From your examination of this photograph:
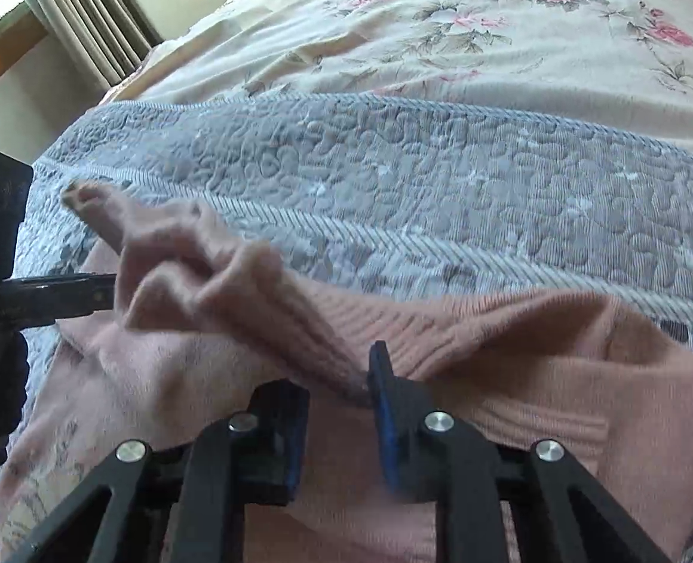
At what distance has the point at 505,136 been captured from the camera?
28.3 centimetres

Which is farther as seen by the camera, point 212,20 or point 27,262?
point 212,20

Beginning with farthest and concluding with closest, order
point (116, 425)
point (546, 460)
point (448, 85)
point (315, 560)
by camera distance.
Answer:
point (448, 85) > point (116, 425) > point (315, 560) > point (546, 460)

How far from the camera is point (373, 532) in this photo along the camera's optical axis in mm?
147

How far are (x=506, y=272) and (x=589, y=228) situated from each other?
2.82 inches

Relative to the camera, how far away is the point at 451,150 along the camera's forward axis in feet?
0.992

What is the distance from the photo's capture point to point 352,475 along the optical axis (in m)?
0.160

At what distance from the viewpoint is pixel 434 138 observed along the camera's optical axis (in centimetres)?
31.5

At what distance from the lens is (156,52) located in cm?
65.2

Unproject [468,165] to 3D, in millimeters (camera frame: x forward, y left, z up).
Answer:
(287, -103, 97)

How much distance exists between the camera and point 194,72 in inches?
21.20

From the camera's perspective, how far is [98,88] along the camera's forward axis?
3.038 ft

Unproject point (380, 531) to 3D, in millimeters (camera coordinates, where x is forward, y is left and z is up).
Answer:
(146, -17, -121)

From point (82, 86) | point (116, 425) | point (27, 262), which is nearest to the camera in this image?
point (116, 425)

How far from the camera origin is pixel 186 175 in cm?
36.6

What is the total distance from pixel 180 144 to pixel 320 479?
0.385 m

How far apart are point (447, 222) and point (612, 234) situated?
4.87 inches

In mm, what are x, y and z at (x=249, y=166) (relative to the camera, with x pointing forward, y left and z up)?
(353, 99, 117)

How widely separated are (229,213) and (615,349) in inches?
12.92

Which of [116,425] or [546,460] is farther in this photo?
[116,425]

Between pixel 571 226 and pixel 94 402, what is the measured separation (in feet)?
1.261

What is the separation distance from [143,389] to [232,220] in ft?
0.572

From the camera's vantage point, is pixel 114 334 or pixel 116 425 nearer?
pixel 116 425
